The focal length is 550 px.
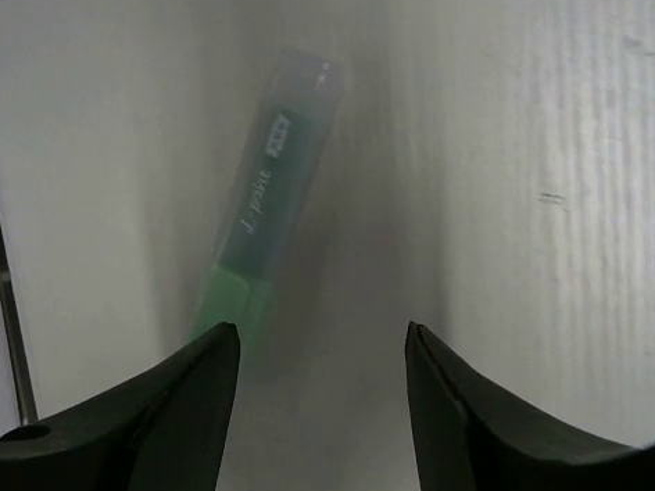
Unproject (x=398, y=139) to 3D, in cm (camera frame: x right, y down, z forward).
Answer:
(2.2, -3.3, 17.2)

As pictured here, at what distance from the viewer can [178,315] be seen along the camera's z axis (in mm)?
199

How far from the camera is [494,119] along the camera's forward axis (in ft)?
0.539

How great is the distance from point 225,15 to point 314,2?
0.030 m

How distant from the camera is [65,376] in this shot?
21.6 centimetres

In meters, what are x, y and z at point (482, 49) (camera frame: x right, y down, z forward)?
(0.046, -0.058, 0.162)

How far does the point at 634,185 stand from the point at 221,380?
129 millimetres

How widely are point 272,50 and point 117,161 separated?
69 mm

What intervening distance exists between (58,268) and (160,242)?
0.045 metres

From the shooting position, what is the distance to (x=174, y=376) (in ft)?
0.336

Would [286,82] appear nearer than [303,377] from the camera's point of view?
Yes

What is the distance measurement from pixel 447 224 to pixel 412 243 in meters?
0.013

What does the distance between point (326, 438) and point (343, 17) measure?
0.142m

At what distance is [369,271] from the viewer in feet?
0.588

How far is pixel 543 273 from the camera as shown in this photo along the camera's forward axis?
0.167 m

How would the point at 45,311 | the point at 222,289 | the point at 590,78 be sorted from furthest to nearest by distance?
the point at 45,311, the point at 222,289, the point at 590,78

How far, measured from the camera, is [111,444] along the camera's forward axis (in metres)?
0.070

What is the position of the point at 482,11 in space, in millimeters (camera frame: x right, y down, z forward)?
(45, -68, 161)

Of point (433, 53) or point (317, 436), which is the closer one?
point (433, 53)

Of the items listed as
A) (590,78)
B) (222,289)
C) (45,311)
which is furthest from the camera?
(45,311)

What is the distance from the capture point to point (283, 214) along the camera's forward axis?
174 mm

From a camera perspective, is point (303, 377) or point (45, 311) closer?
point (303, 377)

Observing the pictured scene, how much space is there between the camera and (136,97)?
191 mm
